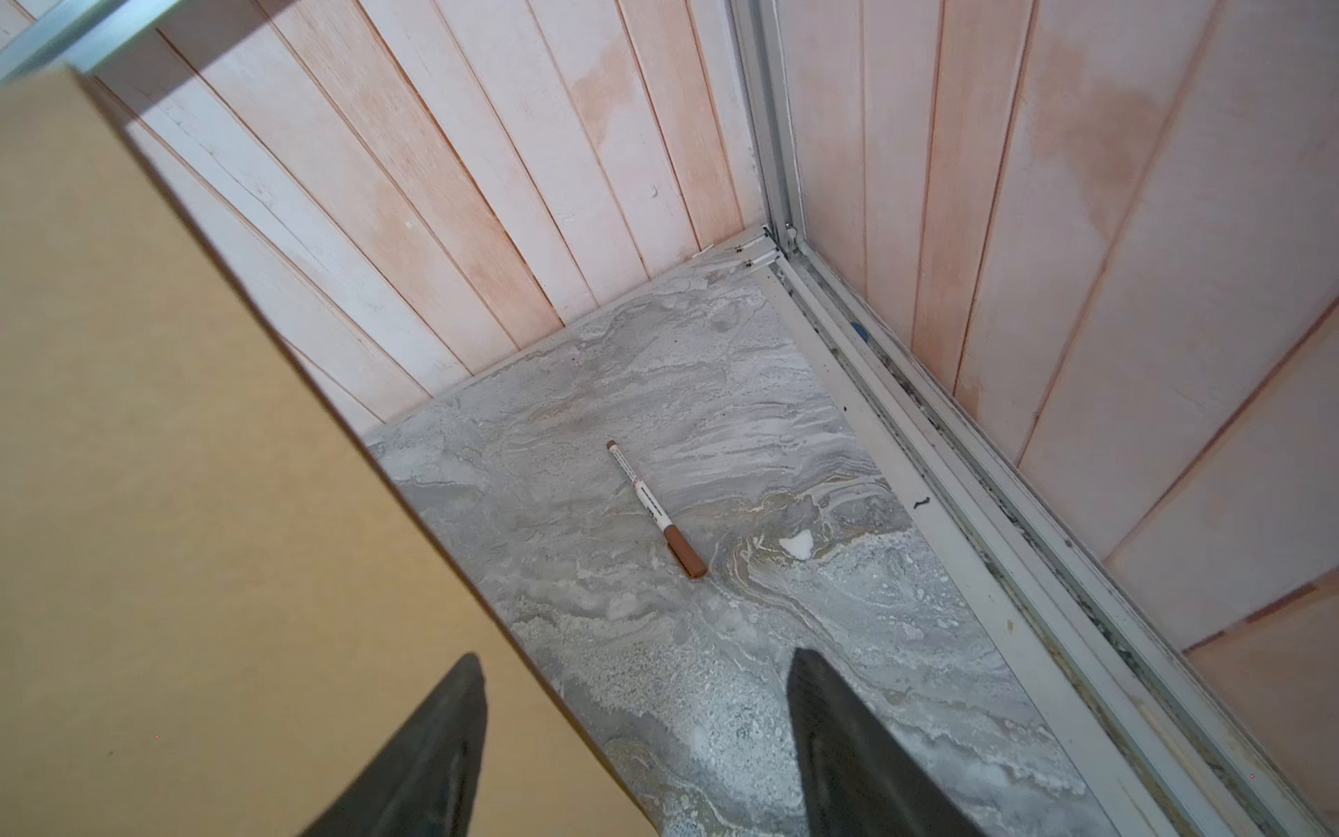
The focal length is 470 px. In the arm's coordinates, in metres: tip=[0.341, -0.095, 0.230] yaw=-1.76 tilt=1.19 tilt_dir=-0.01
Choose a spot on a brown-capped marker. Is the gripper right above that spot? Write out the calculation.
Brown-capped marker: pixel (655, 508)
Going straight down, the gripper lands at: (805, 773)
Offset right in the picture ≈ -0.081 m
Offset up in the picture ≈ 0.157 m
Picture right, in the arm's axes = (cos(yaw), sin(yaw)) = (cos(-1.76), sin(-1.76)) = (-0.188, -0.982)
Picture up, in the arm's axes = (-sin(yaw), cos(yaw)) = (0.982, -0.188)
Move = offset right × picture right + offset up × picture up = -0.081 × (-0.188, -0.982) + 0.157 × (0.982, -0.188) = (0.169, 0.050) m
New position = tip + move = (0.341, -0.095) + (0.169, 0.050) = (0.510, -0.045) m
Length of the move = √(0.169² + 0.050²) = 0.176 m
Lined up (within 0.02 m)? 0.176 ≥ 0.02, so no
